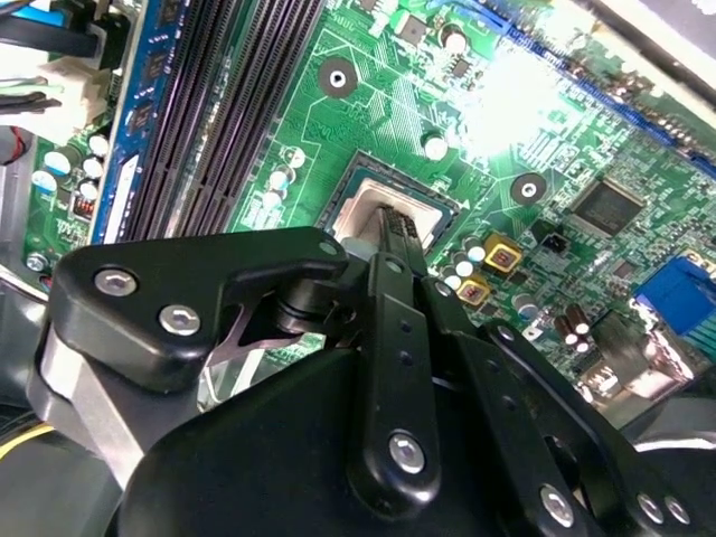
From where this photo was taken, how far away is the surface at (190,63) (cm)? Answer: 12.9
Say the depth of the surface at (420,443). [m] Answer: 0.066
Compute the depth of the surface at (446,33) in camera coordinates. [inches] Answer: 5.1
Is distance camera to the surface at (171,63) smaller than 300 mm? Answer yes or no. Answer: yes
